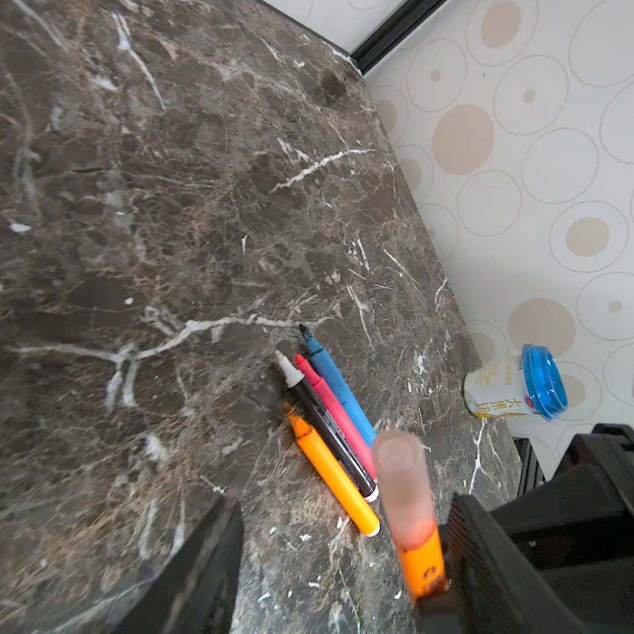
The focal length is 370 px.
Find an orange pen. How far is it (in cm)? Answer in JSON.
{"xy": [312, 447], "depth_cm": 26.1}
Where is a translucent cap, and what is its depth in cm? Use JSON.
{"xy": [399, 458], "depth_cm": 10.5}
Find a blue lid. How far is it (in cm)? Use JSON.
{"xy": [544, 383], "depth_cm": 45.5}
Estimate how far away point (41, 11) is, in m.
0.219
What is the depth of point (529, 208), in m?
0.602
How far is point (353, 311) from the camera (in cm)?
37.4
